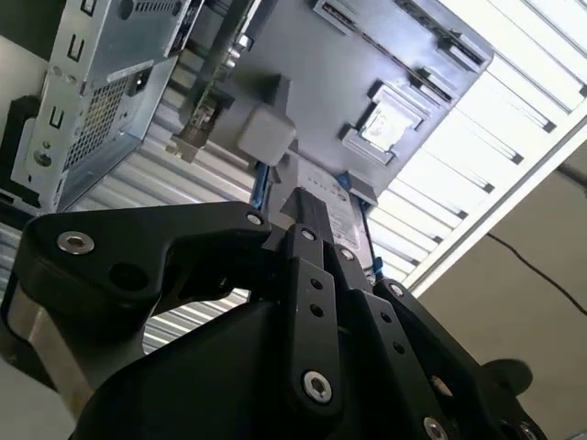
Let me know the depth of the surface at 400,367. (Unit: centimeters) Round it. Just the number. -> 7
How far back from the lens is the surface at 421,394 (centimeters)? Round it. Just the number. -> 7
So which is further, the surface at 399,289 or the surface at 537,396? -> surface at 537,396
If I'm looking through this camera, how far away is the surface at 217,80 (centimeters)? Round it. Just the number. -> 26
